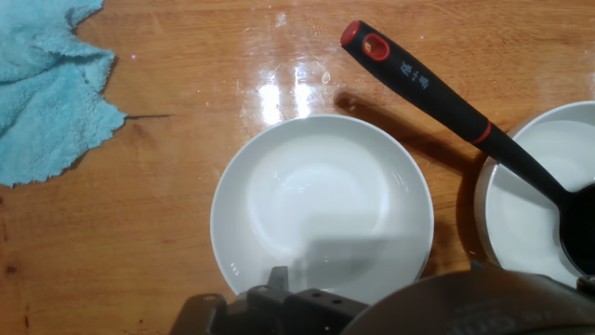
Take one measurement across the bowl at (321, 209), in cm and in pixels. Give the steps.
True size ≈ 18.1 cm
Opposite edges: (214, 199), (432, 214)
Size in the image = √((432 − 214)² + (214 − 199)²) = 219 px
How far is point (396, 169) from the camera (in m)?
0.376
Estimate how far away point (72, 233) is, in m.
0.429
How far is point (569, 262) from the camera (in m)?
0.400
